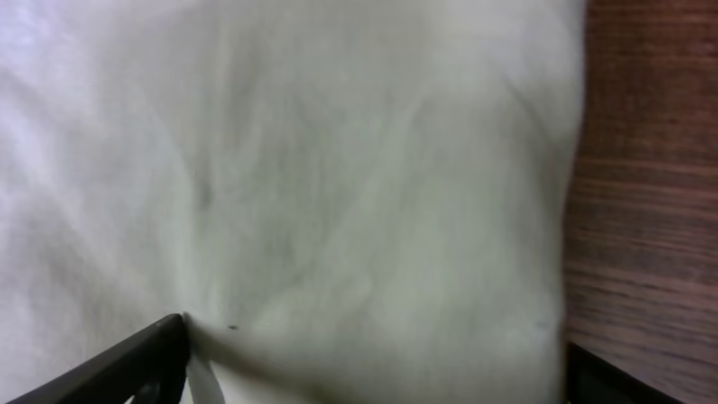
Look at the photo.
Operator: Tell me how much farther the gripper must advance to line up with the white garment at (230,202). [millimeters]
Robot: 19 millimeters
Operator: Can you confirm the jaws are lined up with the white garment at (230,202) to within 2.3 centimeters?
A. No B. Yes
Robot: A
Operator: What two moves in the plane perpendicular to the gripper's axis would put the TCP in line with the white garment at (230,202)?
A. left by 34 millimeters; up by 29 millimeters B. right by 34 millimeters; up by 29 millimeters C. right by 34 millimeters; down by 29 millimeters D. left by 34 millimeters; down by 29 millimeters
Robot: A
